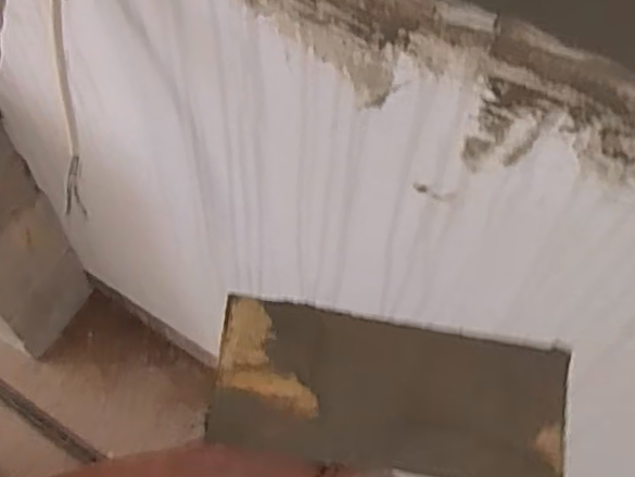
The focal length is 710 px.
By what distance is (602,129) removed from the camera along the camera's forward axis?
0.490 meters

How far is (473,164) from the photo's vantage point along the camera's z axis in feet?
1.899

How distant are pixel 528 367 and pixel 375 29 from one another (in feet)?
0.840

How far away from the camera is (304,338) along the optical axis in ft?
1.337

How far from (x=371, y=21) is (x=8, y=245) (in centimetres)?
93.4

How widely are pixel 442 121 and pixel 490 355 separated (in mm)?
208

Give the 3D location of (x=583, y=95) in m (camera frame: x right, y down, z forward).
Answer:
(0.164, -0.091, 0.475)

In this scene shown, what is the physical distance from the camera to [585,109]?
484 mm

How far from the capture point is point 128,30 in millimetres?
710

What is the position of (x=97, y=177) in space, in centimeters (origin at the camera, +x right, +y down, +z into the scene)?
(-33.1, -9.2, 103.2)

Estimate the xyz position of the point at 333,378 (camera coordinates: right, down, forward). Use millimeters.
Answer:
(7, 77, 402)

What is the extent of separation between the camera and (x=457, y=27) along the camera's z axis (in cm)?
48.2

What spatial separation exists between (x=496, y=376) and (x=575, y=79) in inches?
7.64

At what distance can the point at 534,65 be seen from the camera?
0.476m

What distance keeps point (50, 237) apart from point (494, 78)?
1042mm

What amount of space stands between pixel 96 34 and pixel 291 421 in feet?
1.724

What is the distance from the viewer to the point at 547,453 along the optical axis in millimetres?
400

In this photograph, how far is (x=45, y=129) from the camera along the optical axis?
1020mm
